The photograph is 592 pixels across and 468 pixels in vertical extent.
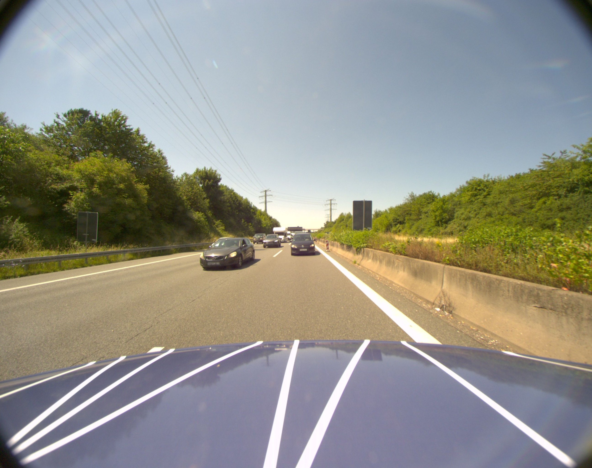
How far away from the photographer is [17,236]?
11.6m

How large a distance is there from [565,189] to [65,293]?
39.9m

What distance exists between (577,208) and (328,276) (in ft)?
94.9

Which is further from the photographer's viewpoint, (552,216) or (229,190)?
(229,190)

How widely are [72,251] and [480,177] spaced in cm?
5123

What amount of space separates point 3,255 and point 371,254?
19.0m

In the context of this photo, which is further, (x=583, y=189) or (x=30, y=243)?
(x=583, y=189)

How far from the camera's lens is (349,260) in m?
11.5

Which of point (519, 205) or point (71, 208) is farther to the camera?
point (519, 205)

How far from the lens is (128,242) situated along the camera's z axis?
20498mm

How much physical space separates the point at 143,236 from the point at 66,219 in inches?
274

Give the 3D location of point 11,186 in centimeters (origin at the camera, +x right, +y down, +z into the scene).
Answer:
(-2027, -356, 1473)

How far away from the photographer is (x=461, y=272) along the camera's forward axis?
385 cm

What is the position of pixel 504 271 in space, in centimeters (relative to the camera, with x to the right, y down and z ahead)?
(341, 58, 342)

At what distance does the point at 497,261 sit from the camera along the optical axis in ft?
11.9

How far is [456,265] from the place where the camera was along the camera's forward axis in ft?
13.4

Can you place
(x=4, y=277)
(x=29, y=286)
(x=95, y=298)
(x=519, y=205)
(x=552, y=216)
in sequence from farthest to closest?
(x=519, y=205), (x=552, y=216), (x=4, y=277), (x=29, y=286), (x=95, y=298)

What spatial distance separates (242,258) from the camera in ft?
34.0

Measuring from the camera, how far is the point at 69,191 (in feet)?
55.6

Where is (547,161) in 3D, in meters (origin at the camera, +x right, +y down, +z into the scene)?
(35.15, -10.45, 29.17)

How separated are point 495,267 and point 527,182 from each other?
37.7 m

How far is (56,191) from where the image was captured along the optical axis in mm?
16207

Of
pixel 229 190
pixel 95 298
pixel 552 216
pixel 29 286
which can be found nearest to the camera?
pixel 95 298
